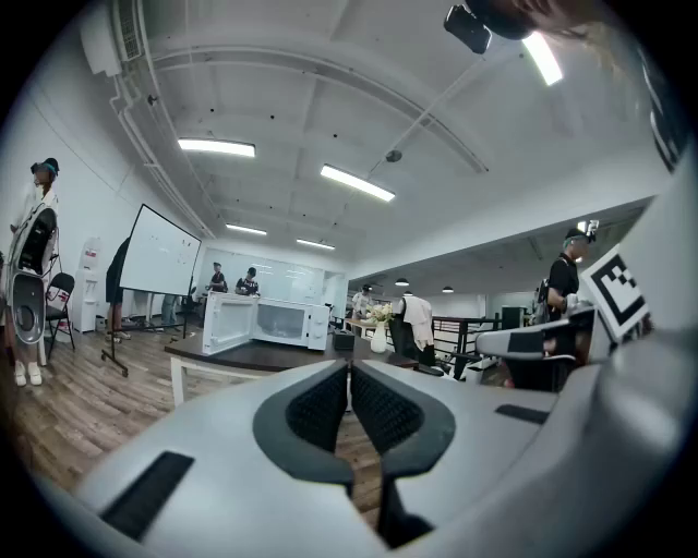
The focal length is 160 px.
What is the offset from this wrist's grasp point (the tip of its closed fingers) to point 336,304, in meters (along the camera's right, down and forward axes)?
(-0.435, 0.881, 5.793)

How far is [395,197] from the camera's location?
12.563 feet

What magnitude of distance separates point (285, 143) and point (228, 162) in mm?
1624

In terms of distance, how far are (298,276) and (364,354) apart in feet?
16.70

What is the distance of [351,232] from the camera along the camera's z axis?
5990mm

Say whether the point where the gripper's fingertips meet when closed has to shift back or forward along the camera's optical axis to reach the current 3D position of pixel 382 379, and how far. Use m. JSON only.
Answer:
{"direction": "back", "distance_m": 0.031}

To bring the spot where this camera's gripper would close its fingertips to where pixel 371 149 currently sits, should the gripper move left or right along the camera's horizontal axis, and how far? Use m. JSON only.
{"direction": "right", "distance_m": 0.411}

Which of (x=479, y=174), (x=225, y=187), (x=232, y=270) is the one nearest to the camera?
(x=479, y=174)

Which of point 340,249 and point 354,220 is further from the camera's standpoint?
point 340,249

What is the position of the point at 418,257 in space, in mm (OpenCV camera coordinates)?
(1624, -492, 3637)

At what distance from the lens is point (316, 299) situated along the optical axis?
18.824 ft

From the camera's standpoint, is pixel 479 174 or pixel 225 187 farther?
pixel 225 187

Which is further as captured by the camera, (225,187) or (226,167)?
(225,187)

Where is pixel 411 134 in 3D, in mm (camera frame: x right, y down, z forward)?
(1025, -2339, 2060)

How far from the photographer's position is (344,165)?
2.98 metres

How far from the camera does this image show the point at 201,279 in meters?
4.38

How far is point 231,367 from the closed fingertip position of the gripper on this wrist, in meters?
0.69

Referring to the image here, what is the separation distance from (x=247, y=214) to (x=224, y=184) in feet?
4.84

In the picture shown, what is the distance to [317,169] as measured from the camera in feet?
10.52

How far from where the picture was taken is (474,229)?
7.972 ft

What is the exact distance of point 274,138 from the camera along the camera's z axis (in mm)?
2342

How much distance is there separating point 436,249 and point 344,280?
144.63 inches

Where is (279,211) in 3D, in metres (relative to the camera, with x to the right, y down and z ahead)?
(-2.284, -2.240, 5.050)

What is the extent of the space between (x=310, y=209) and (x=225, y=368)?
512.3 centimetres

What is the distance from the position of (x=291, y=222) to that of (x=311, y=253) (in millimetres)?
1304

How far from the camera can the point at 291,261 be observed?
5639 millimetres

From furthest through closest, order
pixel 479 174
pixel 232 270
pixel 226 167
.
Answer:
1. pixel 232 270
2. pixel 226 167
3. pixel 479 174
